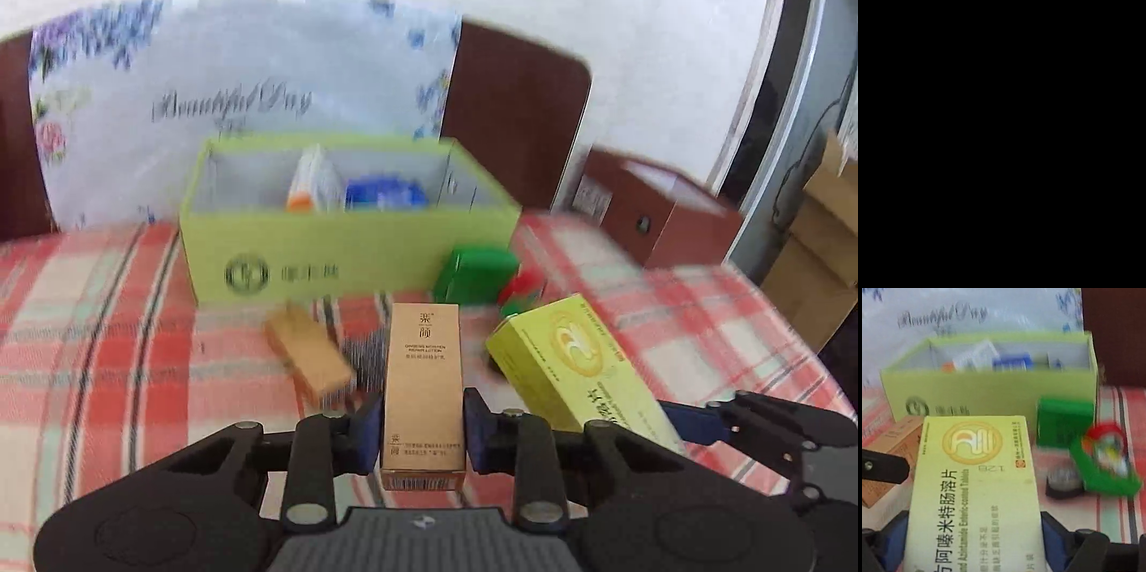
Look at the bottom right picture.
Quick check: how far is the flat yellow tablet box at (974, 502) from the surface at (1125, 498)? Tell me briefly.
Somewhere around 205 mm.

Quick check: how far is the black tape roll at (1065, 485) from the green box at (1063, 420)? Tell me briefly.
Somewhere around 79 mm.

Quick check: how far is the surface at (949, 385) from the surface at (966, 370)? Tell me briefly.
Somewhere around 32 mm.

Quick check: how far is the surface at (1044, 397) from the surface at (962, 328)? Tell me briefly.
Somewhere around 239 mm.

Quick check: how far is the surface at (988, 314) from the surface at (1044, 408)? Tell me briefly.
Somewhere around 236 mm.

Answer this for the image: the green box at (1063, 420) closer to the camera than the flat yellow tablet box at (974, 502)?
No

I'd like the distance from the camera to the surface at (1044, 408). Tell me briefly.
I'd estimate 325 mm.

